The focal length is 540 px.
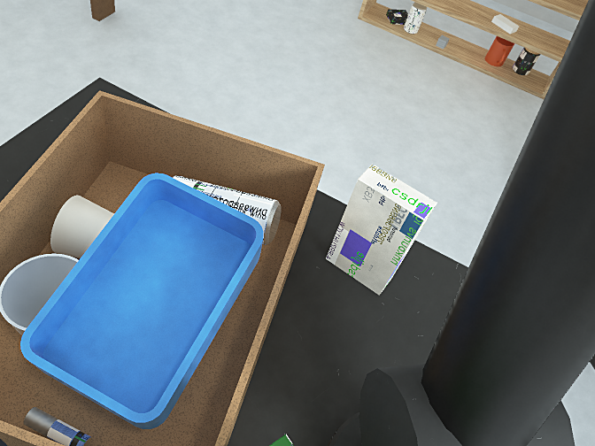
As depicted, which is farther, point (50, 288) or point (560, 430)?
point (50, 288)

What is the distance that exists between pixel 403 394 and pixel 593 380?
1358mm

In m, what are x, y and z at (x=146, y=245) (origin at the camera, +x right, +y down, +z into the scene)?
(-0.155, 0.023, 0.541)

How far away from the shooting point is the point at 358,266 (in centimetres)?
68.7

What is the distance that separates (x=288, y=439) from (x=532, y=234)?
0.700 ft

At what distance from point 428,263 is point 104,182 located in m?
0.46

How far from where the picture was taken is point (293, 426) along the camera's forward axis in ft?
1.87

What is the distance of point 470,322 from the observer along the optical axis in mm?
324

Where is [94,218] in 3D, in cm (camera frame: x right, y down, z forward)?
(-23.3, -0.6, 60.0)

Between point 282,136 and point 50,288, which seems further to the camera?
point 282,136

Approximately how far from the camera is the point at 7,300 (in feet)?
1.69

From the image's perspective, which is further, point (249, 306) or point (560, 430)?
point (249, 306)

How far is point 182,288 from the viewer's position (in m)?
0.53

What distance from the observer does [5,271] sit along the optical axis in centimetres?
57.1

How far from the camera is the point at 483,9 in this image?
2.31 metres

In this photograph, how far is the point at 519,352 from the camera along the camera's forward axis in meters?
0.30

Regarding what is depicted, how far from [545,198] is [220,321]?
320 mm
